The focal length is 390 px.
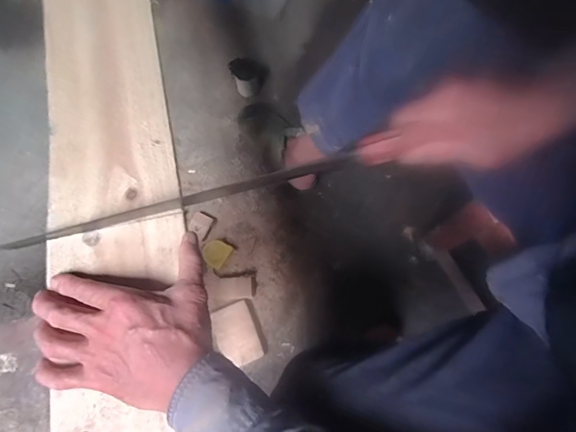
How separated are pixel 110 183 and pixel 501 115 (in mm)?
366

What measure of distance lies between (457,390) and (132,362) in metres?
0.29

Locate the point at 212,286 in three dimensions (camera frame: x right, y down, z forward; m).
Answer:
(-0.162, 0.151, 0.839)

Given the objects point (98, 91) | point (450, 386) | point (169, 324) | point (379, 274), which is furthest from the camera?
point (379, 274)

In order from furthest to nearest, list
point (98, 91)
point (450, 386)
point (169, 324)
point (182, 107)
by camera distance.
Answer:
point (182, 107) > point (98, 91) > point (450, 386) > point (169, 324)

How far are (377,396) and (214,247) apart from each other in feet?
1.86

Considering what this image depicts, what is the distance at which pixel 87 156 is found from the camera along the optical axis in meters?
0.42

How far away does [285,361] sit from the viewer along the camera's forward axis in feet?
2.64

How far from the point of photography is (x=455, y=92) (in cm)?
29.6

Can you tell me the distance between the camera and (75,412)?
13.39 inches

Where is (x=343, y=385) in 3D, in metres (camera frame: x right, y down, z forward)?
(0.050, 0.154, 0.355)

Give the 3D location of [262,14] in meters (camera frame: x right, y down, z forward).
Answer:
(-0.070, -0.551, 1.074)

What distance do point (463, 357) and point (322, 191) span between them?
565 mm

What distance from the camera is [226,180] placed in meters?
0.93

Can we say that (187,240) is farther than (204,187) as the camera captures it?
No

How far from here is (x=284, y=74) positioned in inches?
41.25

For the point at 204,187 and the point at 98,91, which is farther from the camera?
the point at 204,187

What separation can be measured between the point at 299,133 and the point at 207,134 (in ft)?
0.82

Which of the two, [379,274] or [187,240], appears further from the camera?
[379,274]

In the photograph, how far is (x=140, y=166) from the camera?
0.42 metres

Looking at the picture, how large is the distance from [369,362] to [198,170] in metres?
0.67

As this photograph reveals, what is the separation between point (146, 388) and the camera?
31.9cm

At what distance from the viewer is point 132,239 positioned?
388mm
